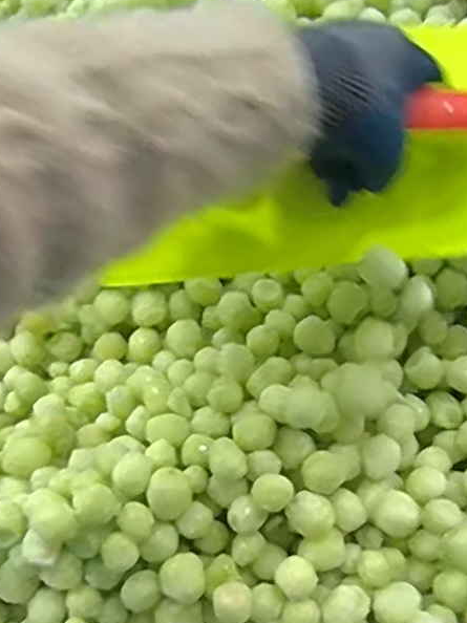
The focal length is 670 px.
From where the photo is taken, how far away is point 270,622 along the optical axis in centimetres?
43.6

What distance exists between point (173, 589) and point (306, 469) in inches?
4.79

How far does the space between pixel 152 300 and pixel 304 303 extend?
127 millimetres

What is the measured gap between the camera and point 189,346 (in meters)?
0.550

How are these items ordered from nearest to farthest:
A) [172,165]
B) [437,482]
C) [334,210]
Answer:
[172,165] → [334,210] → [437,482]

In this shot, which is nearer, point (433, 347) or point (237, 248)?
point (237, 248)

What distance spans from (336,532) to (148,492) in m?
0.135

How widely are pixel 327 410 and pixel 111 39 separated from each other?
10.48 inches

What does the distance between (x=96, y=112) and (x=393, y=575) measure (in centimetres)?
37.3

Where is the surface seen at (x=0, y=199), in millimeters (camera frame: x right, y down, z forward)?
(-73, -34, 228)

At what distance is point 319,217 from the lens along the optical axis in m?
0.429

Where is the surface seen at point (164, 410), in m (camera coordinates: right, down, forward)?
(-0.051, 0.076, 0.501)

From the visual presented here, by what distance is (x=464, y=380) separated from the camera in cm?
50.8

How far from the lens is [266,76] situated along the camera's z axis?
11.40 inches

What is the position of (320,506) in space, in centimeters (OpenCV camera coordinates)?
(6.0, 13.5, 44.6)

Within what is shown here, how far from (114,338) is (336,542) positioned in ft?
0.865

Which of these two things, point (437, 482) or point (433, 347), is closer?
point (437, 482)

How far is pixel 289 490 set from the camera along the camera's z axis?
44.6 centimetres

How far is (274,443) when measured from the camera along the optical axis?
47.3 cm

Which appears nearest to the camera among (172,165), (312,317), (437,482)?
(172,165)

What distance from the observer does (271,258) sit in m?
0.437

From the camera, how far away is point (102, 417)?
20.50 inches
